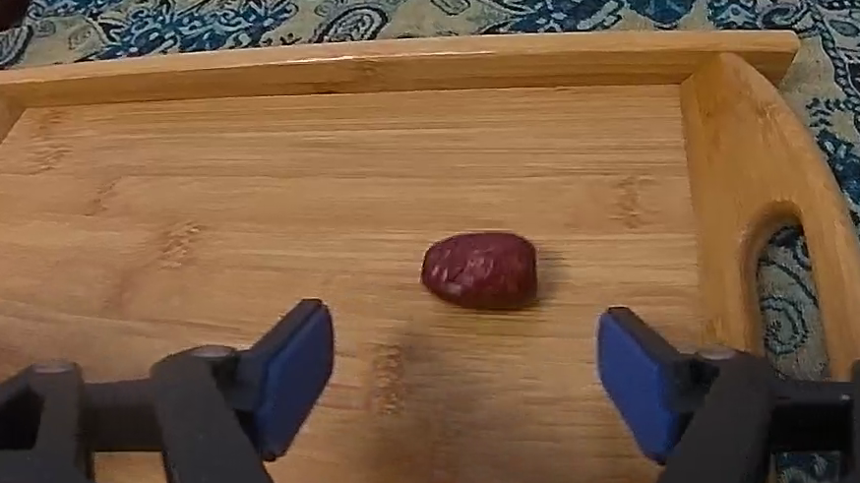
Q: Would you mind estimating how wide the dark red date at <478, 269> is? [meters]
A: 0.020 m
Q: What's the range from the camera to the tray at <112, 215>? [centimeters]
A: 24.6 cm
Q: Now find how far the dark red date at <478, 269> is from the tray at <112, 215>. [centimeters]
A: 14.6 cm
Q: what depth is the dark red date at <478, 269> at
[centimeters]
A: 18.7 cm
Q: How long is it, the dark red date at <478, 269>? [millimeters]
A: 30 mm
